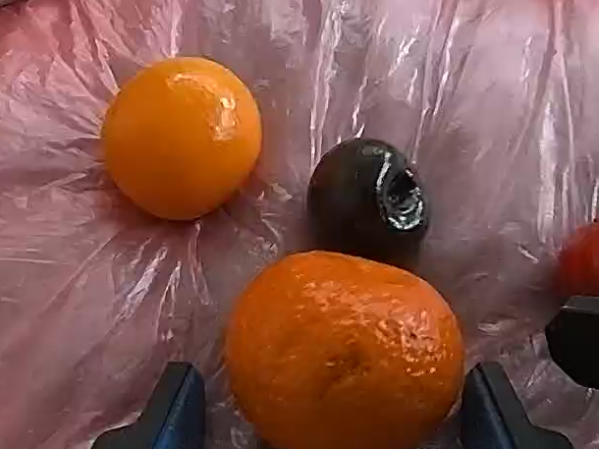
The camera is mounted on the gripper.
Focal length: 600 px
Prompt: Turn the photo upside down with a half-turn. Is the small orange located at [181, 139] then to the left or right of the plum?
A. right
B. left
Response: A

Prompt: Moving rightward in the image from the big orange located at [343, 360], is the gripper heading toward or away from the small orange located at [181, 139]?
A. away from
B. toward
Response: A

